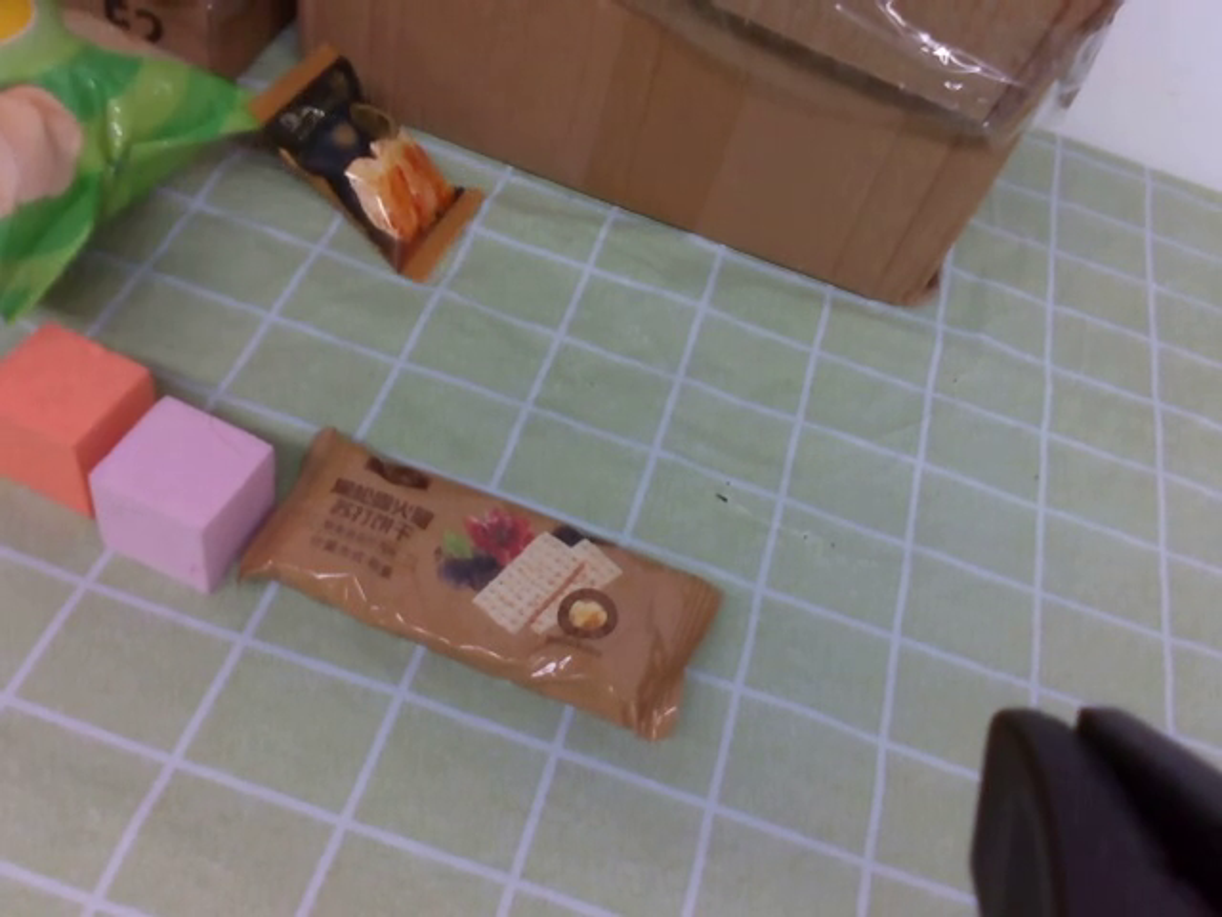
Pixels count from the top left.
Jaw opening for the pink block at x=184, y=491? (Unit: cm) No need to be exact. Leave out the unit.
4
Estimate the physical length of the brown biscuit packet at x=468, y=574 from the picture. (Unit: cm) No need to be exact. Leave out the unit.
13
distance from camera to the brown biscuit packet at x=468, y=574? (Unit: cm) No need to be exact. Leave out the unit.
35
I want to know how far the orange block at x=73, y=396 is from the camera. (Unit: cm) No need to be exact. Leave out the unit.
33
